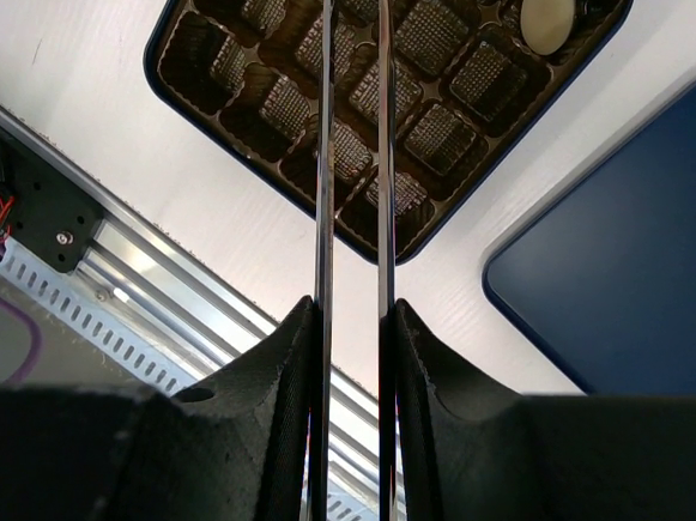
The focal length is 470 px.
camera proximity pixel x=518, y=44 vs the aluminium rail @ x=134, y=278 = Pixel x=518, y=44
pixel x=532, y=435 depth from viewpoint = 34 mm
depth reading for pixel x=135, y=357 = 400 mm
depth diff pixel x=634, y=31 - pixel x=403, y=344 = 135 mm
pixel x=500, y=108 z-depth = 261 mm
